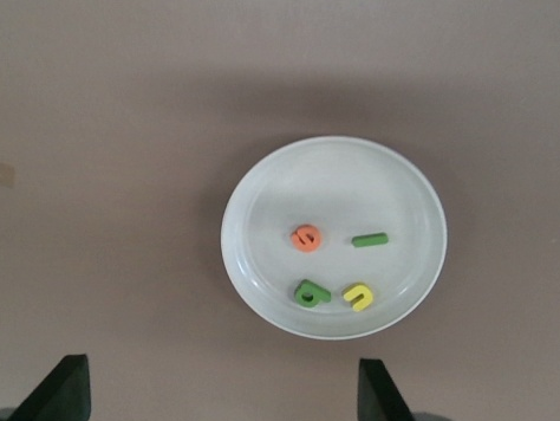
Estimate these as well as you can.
Any idea how far the surface at (558,159) is from the surface at (358,221)?
A: 10.3 centimetres
B: 17.5 centimetres
C: 29.6 centimetres
Answer:
B
distance camera the surface at (544,329)
A: 45.5 centimetres
B: 31.9 centimetres
Answer:
A
Could you work out the distance between the surface at (544,329) and the surface at (558,343)?
A: 2.2 centimetres
B: 3.3 centimetres
Answer:
A
